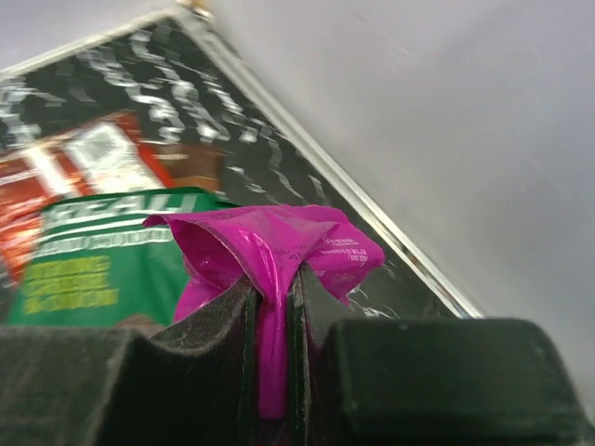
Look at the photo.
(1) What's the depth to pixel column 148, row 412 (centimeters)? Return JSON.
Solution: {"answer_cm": 3.9}
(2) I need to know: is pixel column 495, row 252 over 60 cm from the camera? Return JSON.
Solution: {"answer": false}
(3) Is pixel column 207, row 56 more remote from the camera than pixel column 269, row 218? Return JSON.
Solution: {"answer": true}
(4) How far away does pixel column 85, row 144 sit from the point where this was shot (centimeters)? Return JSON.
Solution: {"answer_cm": 36.6}
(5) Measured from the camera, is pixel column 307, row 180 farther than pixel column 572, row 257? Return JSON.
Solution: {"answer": true}
